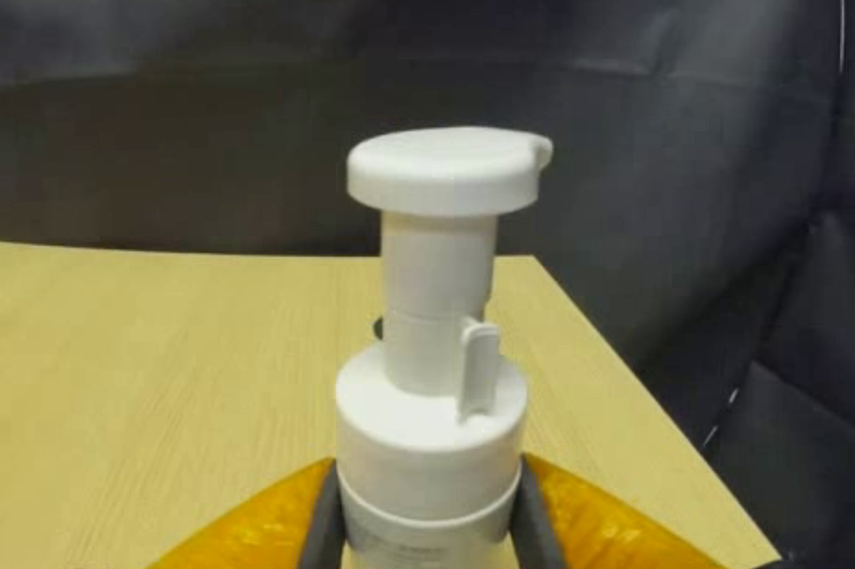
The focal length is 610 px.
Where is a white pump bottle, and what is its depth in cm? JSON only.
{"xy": [431, 433], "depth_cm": 10.6}
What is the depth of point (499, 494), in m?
0.12
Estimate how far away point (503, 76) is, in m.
0.62
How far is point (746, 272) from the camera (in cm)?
73.0
